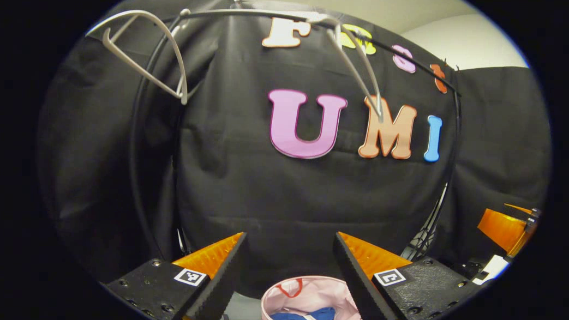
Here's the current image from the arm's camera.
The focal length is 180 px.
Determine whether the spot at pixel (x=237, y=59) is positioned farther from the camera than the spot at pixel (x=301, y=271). nope
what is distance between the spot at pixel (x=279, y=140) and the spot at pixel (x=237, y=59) 17.2 in
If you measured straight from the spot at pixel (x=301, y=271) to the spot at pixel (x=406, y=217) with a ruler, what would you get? 25.3 in
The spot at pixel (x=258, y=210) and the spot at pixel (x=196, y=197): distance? 10.2 in
